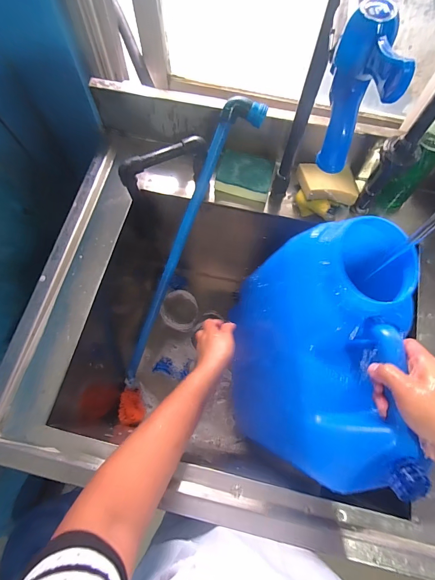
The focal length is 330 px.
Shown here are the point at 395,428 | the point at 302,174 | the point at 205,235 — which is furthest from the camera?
the point at 205,235

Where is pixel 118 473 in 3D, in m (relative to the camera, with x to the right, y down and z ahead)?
(-0.103, 0.191, 0.340)

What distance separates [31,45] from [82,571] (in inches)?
28.86

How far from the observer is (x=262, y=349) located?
0.493m

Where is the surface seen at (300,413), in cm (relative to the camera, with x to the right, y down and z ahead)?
(10.2, 15.1, 40.1)

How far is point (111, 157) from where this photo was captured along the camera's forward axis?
62.3 centimetres

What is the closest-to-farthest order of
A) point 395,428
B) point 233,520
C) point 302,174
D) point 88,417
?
point 395,428, point 233,520, point 302,174, point 88,417

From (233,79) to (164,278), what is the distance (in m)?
0.421

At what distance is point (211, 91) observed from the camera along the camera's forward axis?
66.6cm

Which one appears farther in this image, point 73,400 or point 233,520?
point 73,400

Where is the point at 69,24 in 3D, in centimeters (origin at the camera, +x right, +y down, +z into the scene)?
(-23.2, -41.7, 51.2)

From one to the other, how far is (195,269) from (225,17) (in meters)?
0.529

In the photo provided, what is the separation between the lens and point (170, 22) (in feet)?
1.892

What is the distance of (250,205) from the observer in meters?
0.614

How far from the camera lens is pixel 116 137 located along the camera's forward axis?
639mm

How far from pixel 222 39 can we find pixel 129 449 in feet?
2.271

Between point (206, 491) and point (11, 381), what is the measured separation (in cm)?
32.7

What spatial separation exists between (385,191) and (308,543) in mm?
546

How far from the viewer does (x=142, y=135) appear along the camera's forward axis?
64.1 centimetres

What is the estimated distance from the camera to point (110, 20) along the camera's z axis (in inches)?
22.99

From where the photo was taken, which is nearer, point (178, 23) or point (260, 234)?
point (178, 23)

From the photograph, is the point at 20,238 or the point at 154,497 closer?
the point at 154,497

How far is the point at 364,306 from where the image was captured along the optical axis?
0.386 m
